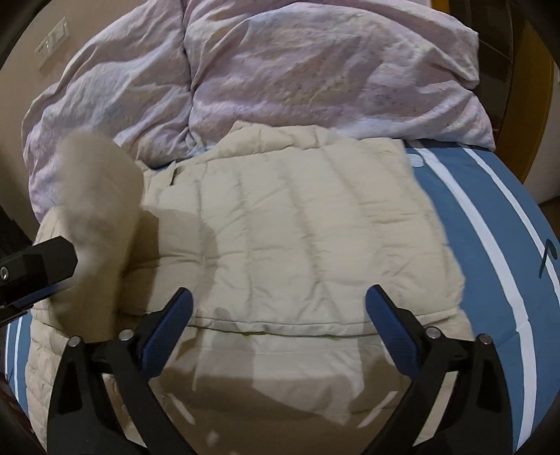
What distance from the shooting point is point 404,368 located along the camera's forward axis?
61 mm

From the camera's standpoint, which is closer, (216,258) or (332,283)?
(332,283)

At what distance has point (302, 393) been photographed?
0.324 feet

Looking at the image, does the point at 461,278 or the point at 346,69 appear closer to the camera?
the point at 461,278

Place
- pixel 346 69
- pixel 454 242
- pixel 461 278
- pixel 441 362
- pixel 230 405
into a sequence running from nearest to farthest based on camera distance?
1. pixel 441 362
2. pixel 230 405
3. pixel 461 278
4. pixel 454 242
5. pixel 346 69

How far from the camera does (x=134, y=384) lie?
40mm

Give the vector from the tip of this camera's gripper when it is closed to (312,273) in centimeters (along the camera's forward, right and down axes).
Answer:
(0.8, 2.0, -0.7)

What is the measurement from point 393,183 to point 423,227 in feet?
0.152

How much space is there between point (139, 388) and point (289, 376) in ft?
0.301

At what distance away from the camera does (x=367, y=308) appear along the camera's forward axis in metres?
0.107

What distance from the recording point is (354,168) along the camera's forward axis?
0.184 m

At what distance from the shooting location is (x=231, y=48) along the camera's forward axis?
0.222 m

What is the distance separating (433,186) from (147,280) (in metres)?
0.329

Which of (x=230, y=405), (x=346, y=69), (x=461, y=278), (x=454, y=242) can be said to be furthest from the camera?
(x=346, y=69)

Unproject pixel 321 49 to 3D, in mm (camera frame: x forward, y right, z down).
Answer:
(206, 55, -232)

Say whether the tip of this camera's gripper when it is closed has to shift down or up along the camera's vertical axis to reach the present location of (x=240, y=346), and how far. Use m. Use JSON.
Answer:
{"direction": "down", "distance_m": 0.039}

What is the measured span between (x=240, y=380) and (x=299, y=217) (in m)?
0.124

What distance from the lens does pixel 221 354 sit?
4.66 inches

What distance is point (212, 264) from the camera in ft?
0.535

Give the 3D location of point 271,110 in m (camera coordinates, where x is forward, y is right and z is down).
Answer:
(0.277, -0.012, -0.167)

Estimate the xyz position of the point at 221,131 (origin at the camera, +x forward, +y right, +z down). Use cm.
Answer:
(30.8, -9.1, -15.2)

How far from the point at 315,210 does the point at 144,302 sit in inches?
6.10

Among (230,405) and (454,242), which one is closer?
(230,405)

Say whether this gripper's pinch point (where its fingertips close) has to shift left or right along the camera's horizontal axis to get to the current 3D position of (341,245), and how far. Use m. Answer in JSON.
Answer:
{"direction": "right", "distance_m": 0.041}

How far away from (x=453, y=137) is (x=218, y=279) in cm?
42.2

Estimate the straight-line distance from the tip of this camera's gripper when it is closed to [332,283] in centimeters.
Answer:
3.2

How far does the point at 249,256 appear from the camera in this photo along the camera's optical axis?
158mm
